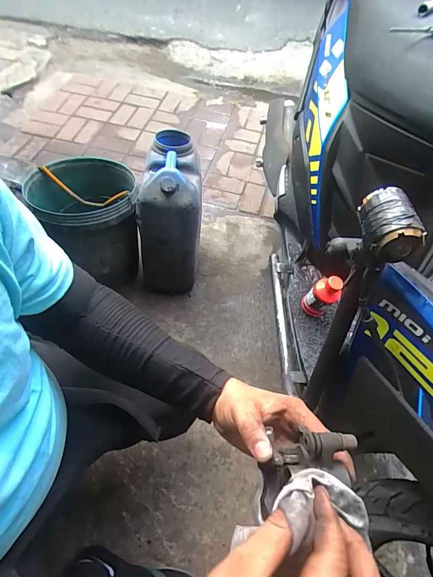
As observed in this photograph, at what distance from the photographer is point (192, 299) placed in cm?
111.0

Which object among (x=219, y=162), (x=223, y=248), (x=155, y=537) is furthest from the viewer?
(x=219, y=162)

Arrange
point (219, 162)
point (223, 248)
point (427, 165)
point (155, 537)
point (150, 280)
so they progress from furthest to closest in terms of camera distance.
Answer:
1. point (219, 162)
2. point (223, 248)
3. point (150, 280)
4. point (155, 537)
5. point (427, 165)

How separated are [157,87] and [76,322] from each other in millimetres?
2127

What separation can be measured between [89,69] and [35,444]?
2.566 m

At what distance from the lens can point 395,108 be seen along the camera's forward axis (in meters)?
0.568

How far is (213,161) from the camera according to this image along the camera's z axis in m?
1.627

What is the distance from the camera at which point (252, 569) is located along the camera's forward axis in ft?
0.690

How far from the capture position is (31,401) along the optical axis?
1.103 feet

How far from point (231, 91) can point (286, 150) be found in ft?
4.496

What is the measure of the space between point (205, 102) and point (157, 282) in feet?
4.812

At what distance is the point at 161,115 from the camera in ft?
6.246

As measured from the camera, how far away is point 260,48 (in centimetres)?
233.9

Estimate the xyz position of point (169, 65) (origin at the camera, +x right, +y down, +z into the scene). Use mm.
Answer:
(-341, -1611, 2322)

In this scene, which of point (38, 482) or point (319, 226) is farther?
point (319, 226)

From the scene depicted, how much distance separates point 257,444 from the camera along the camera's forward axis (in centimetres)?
27.4

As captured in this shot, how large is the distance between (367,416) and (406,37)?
0.647 meters

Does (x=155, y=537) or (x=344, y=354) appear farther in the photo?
(x=155, y=537)

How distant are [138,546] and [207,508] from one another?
6.15 inches

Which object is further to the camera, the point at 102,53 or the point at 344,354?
the point at 102,53

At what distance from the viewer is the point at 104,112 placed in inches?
74.55

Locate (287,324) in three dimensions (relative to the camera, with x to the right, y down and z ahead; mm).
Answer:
(160, 81, 725)

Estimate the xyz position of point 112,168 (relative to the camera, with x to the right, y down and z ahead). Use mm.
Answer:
(-340, -394, 1053)
